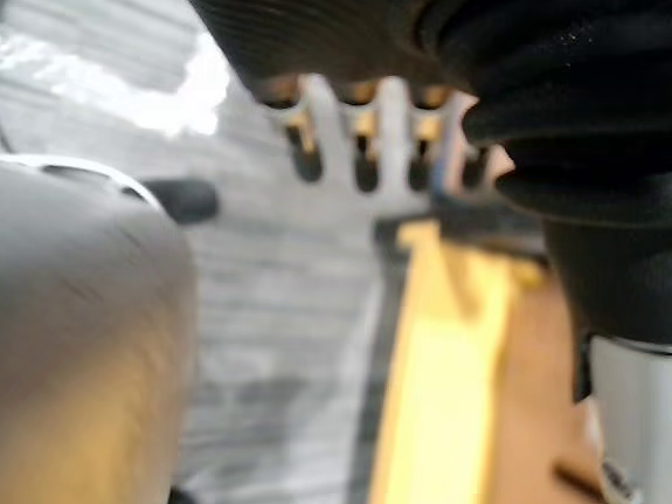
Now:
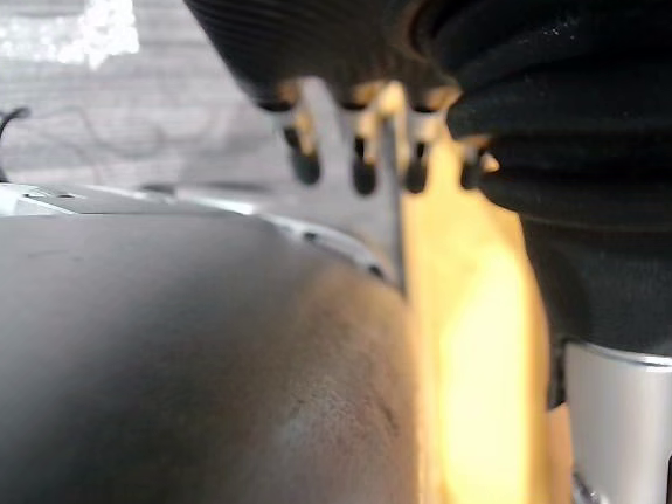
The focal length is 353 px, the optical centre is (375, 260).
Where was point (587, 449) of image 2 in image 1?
on the gripper
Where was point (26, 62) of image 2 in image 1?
[113, 120]
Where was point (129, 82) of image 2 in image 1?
[193, 164]
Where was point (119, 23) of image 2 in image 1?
[206, 121]
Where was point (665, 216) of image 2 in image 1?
on the gripper
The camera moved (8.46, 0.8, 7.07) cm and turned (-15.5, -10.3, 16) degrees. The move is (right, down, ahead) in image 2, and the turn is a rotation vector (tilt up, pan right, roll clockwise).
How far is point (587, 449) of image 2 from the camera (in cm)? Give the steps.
In image 1: it moves with the camera, so can't triangulate
Estimated depth: about 7.3 cm
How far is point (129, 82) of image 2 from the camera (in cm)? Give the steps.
In image 1: (193, 164)
Lens distortion: small
Without the rotation = (193, 164) rotated by (15.5, 10.3, -16) degrees = (222, 114)
Parallax in x = 222 - 129 = 93 px
Pixels from centre = 222 - 375 = -153 px
Depth = (focal length * move right - pixels from centre * move ahead) / parallax = (353 * 8.46 - (-153) * 7.07) / 93 = (2986.38 - (-1081.71)) / 93 = 4068.09 / 93 = 43.7 cm
